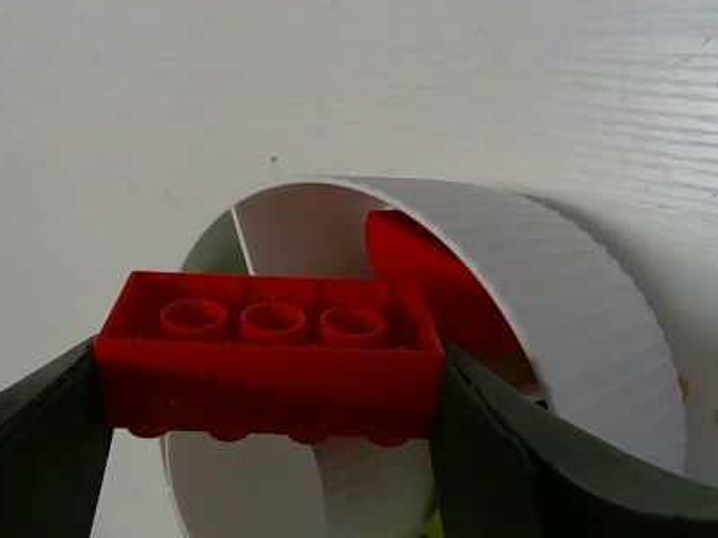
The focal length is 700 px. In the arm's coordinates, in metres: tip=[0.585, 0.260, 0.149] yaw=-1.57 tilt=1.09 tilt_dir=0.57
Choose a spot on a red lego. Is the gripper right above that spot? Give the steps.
Red lego: at (268, 358)
Going straight down, the gripper lands at: (273, 355)
Gap right in the picture ~ 0.015 m
Gap up in the picture ~ 0.003 m
Picture right, in the arm's axes = (cos(yaw), sin(yaw)) = (cos(-1.57), sin(-1.57)) = (0.001, -1.000)
Picture up, in the arm's axes = (-sin(yaw), cos(yaw)) = (1.000, 0.001)
Move = gap right * picture right + gap up * picture up = 0.015 * (0.001, -1.000) + 0.003 * (1.000, 0.001) = (0.003, -0.015) m
Target = tip + move = (0.585, 0.260) + (0.003, -0.015) = (0.588, 0.245) m
Distance to move = sqrt(0.003**2 + (-0.015)**2) = 0.015 m
Lined up (within 0.02 m)? 0.015 < 0.02, so yes
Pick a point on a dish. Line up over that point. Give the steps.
Dish: at (571, 303)
Going straight down, the gripper lands at: (273, 355)
Gap right in the picture ~ 0.039 m
Gap up in the picture ~ 0.011 m
Picture right, in the arm's axes = (cos(yaw), sin(yaw)) = (cos(-1.57), sin(-1.57)) = (0.001, -1.000)
Picture up, in the arm's axes = (-sin(yaw), cos(yaw)) = (1.000, 0.001)
Move = gap right * picture right + gap up * picture up = 0.039 * (0.001, -1.000) + 0.011 * (1.000, 0.001) = (0.011, -0.039) m
Target = tip + move = (0.585, 0.260) + (0.011, -0.039) = (0.596, 0.221) m
Distance to move = sqrt(0.011**2 + (-0.039)**2) = 0.041 m
Lined up before moving (within 0.02 m)? 0.041 >= 0.02, so no
